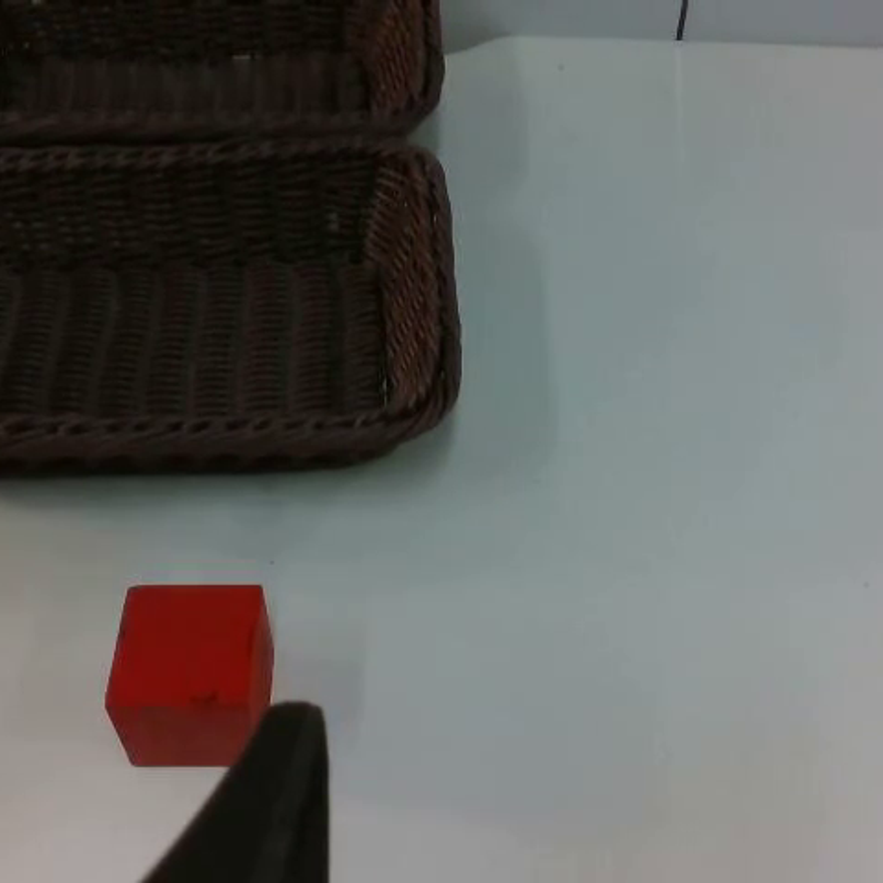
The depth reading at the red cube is 0.382 metres.
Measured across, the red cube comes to 0.058 metres.
